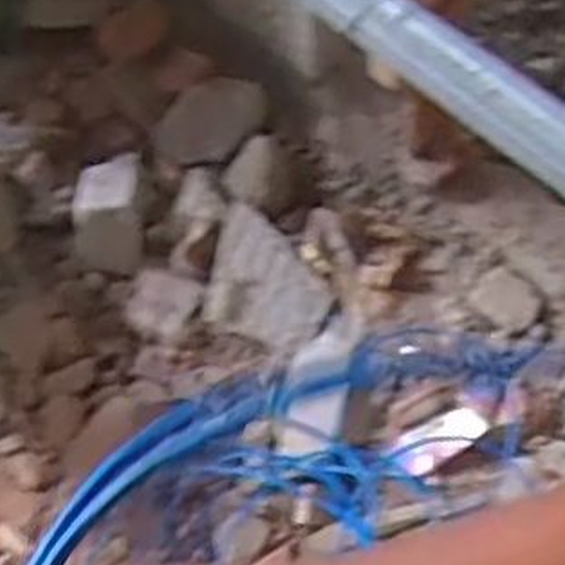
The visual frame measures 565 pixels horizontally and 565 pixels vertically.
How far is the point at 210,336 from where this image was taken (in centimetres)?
146.8

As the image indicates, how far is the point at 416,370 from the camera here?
1432mm

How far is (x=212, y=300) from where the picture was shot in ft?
4.809

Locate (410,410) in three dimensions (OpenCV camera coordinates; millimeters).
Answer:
(166, 166, 1415)

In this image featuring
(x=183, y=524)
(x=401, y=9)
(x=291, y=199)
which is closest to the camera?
(x=401, y=9)

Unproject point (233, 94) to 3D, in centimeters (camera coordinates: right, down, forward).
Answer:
(-7.1, -27.3, 156.1)

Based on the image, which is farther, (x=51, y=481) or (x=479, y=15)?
(x=479, y=15)

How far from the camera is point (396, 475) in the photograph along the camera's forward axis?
4.487 ft

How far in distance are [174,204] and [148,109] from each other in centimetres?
16.7

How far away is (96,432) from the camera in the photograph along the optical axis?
1434 mm

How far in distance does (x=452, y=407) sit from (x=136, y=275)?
1.509 ft

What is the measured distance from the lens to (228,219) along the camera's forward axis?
1.455 meters

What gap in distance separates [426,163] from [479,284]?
0.587ft

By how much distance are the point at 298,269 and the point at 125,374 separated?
273mm

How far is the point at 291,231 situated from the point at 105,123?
1.069 feet

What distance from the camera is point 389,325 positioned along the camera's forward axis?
57.72 inches

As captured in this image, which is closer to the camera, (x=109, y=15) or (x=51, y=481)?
(x=51, y=481)

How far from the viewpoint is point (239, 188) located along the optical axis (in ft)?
5.086

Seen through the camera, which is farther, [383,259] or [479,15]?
[479,15]

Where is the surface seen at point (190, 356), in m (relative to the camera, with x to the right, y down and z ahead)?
(-0.124, 0.099, 1.456)

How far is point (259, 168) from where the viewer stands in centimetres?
152.3

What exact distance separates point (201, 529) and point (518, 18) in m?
0.895

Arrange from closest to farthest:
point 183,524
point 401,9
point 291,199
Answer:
point 401,9
point 183,524
point 291,199
